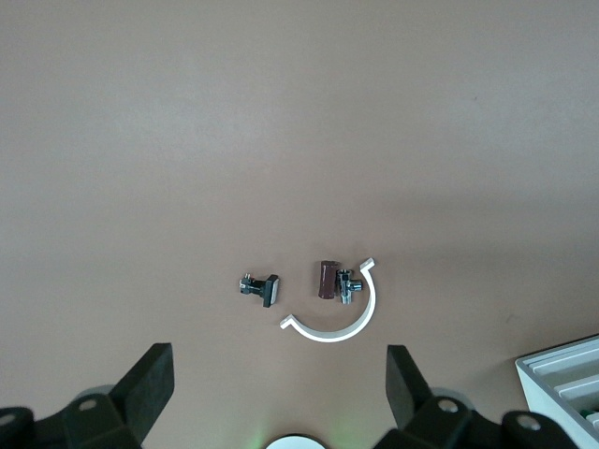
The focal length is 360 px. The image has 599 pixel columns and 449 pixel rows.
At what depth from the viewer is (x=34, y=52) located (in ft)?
1.906

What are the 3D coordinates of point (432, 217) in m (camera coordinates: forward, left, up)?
(0.607, -0.218, 0.019)

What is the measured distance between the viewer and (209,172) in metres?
0.608

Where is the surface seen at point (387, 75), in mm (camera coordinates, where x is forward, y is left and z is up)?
(566, -132, 240)

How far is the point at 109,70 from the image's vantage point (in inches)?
22.90

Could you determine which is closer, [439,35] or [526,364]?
[439,35]

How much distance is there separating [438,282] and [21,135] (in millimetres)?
755

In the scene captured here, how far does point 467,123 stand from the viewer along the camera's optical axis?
57.5 cm

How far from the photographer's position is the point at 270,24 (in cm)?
55.8

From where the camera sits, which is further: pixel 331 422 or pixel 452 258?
pixel 331 422

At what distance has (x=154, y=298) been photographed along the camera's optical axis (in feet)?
2.157

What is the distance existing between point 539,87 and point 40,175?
2.734 feet

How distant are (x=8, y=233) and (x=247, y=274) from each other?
17.12 inches

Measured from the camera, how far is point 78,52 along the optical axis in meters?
0.578

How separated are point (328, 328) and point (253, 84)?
0.437m

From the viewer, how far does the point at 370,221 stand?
61.3 centimetres

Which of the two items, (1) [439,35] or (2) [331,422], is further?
(2) [331,422]

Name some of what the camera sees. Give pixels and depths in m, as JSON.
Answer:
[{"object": "white curved strip", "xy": [348, 335], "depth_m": 0.633}]
